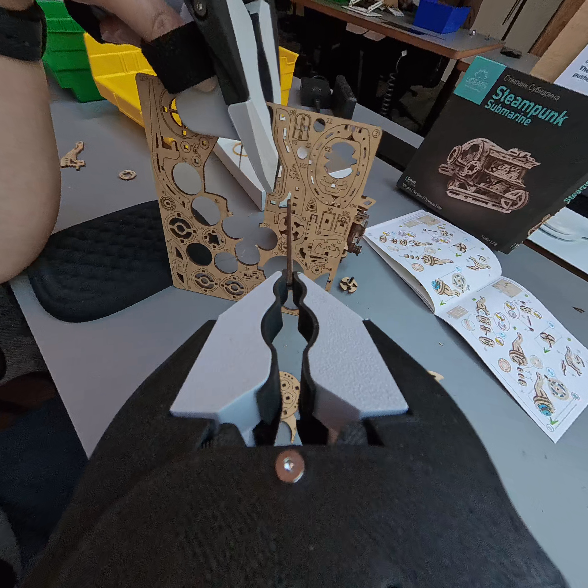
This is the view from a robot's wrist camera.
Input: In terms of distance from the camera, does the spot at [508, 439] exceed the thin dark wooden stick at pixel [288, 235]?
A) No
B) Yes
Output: B
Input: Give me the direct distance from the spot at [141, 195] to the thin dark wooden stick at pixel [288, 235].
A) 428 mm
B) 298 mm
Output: B
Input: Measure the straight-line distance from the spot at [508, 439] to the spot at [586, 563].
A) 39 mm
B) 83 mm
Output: B
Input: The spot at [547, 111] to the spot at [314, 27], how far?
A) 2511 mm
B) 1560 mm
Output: A
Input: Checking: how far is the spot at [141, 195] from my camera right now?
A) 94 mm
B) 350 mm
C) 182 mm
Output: B
